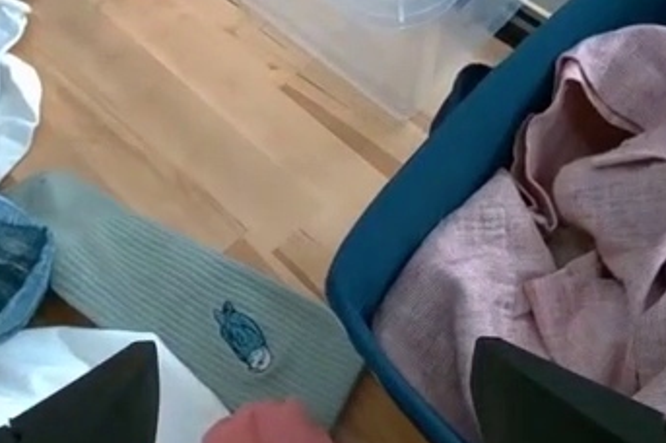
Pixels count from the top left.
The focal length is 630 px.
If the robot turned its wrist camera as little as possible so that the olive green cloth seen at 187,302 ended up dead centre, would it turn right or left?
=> Left
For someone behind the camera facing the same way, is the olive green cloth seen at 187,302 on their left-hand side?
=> Yes
